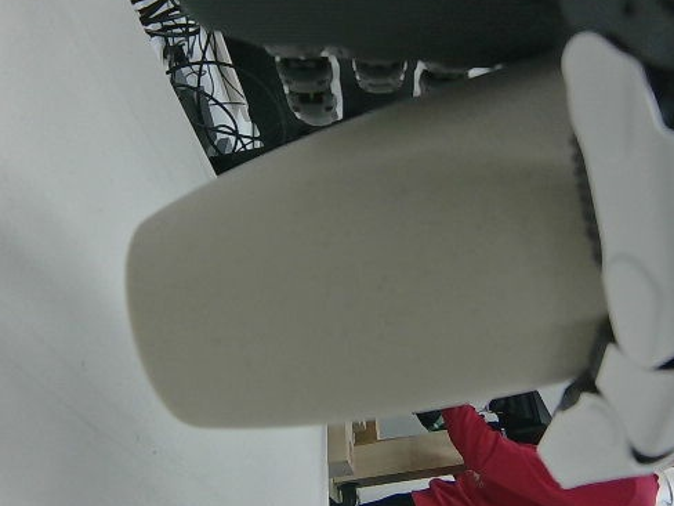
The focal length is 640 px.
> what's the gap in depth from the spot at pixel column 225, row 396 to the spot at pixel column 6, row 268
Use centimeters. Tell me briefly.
Estimated 23.8 cm.
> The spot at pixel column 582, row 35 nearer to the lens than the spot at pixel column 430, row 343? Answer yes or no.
Yes.
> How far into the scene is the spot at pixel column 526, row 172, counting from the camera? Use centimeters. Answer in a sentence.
The spot at pixel column 526, row 172 sits about 10.2 cm away.
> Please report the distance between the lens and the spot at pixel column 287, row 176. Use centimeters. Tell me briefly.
Depth: 12.0 cm.
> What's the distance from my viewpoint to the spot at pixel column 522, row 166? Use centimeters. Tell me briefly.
10.2 cm, roughly.
